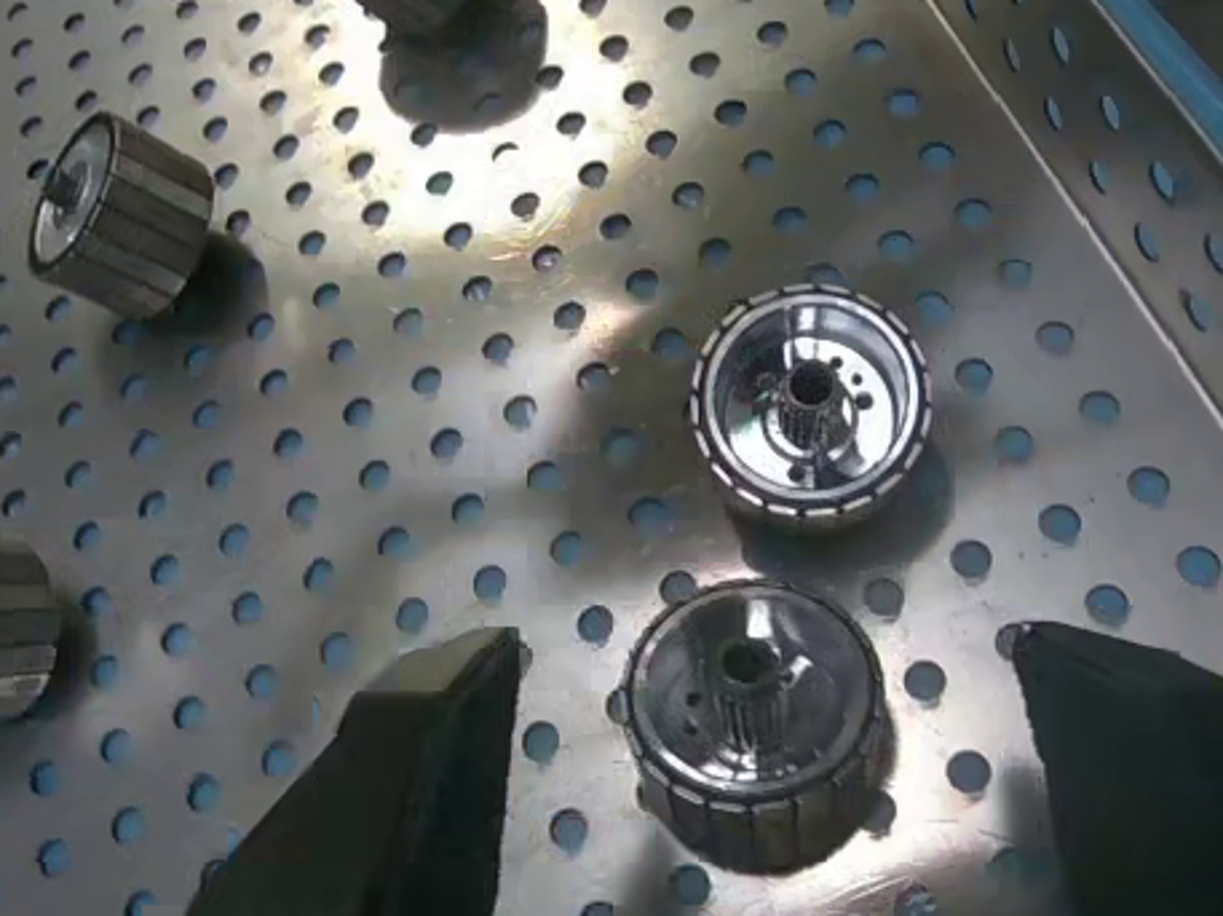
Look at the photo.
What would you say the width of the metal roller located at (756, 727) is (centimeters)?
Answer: 3.6
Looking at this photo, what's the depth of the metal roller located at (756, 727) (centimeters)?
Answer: 14.9
